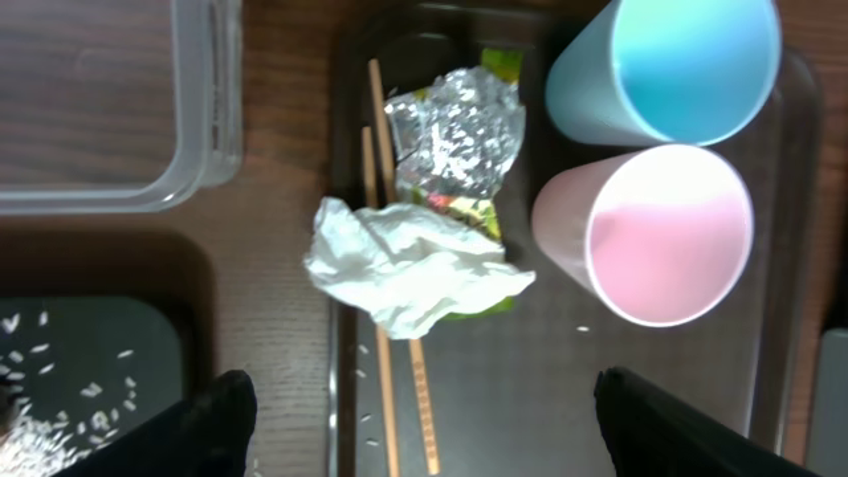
To hide the pink cup at (643, 216), which half of the photo should you cover, the left or right?
(A) left
(B) right
=> (B) right
If the gripper slid straight sideways into the pink cup at (643, 216), which side of the pink cup at (643, 216), as the camera sees it, would not take the hit, right or left?
(A) right
(B) left
=> (A) right
If you swept your eyes up from the bottom edge of the picture, which of the light blue cup at (664, 74) or the pink cup at (643, 216) would you come to first?
(A) the light blue cup
(B) the pink cup
=> (B) the pink cup
